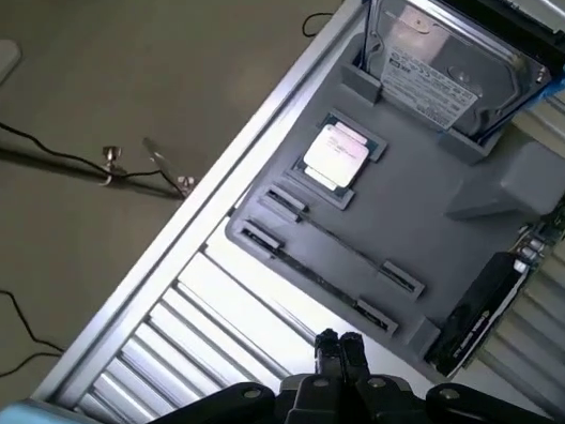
Prompt: From the camera's point of view, is the point at (x=85, y=216) more than 280 centimetres away?
Response: No

Prompt: Where in the image can you see a grey tray?
Response: (x=434, y=207)

